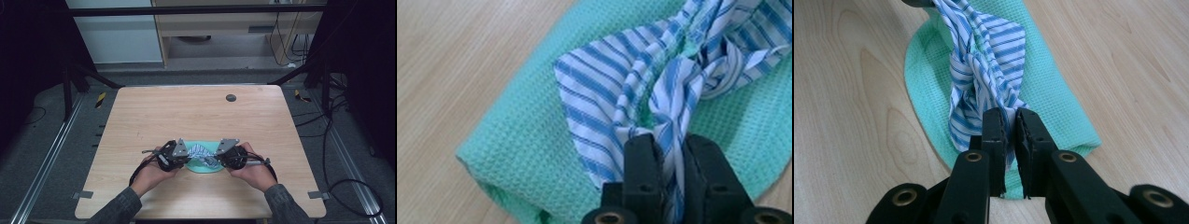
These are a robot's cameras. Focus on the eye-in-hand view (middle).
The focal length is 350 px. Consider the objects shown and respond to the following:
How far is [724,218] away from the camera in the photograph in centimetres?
6.8

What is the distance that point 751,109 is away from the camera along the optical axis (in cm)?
14.7

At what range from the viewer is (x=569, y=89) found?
140 mm

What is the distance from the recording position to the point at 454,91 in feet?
0.67

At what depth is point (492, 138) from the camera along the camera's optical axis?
0.14m

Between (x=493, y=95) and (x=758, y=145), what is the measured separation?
0.438 ft

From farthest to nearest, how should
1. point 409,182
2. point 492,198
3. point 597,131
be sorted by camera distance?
point 409,182
point 492,198
point 597,131

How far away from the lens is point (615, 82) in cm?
14.3

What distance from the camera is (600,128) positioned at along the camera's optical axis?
127 mm

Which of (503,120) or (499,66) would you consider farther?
(499,66)

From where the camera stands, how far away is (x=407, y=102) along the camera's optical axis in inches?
8.18

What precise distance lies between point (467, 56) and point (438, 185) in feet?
0.25

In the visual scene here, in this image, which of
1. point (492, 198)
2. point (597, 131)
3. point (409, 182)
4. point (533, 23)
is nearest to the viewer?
point (597, 131)

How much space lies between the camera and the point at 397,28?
23.7 centimetres

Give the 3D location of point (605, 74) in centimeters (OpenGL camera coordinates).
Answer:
(0.5, 1.5, -14.5)

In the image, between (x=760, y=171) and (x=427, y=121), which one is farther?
(x=427, y=121)

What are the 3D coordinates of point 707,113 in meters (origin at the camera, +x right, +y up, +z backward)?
(0.050, -0.001, -0.151)

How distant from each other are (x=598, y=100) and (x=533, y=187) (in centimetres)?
4.2

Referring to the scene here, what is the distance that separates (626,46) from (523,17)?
0.08 metres

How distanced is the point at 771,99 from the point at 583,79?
8.1cm

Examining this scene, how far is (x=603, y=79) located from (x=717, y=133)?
0.175 ft

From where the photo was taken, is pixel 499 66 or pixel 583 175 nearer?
pixel 583 175

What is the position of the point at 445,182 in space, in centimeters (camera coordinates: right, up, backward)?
(-7.3, -3.5, -17.8)
